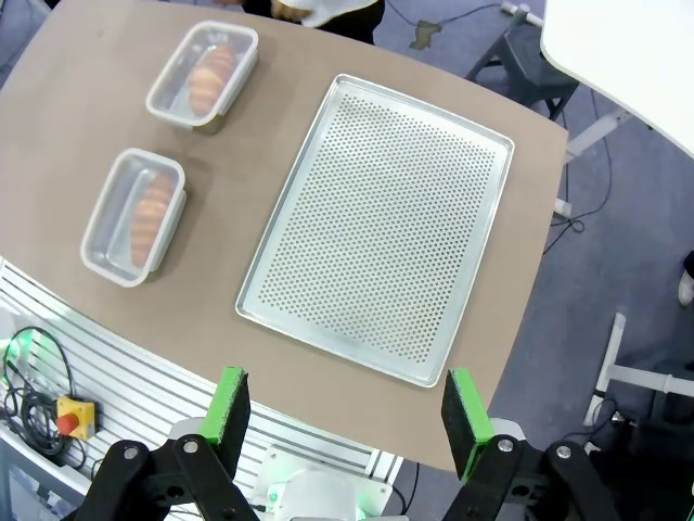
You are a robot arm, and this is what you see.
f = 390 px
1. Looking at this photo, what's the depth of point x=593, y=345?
roughly 1.436 m
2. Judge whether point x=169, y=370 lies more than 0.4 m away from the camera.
yep
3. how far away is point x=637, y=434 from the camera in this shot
roughly 1.287 m
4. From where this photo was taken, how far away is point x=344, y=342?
roughly 0.546 m
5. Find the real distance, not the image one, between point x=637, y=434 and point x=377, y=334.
roughly 1.581 m
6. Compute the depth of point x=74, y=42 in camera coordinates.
roughly 0.596 m
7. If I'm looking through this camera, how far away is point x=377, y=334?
roughly 0.548 m
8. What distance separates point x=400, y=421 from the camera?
roughly 0.537 m
